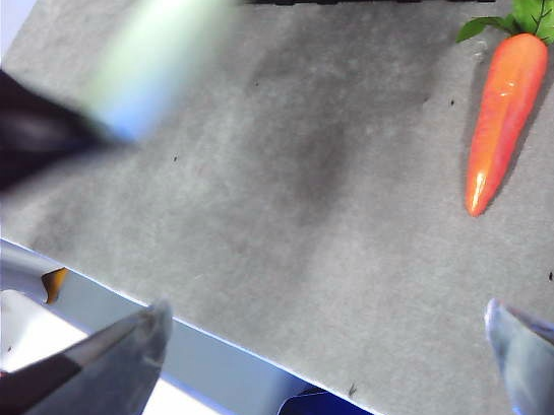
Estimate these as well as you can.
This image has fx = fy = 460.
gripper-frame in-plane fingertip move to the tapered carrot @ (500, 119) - 12.2 cm to the right, 2.3 cm up.
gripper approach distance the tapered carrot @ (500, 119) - 22.3 cm.
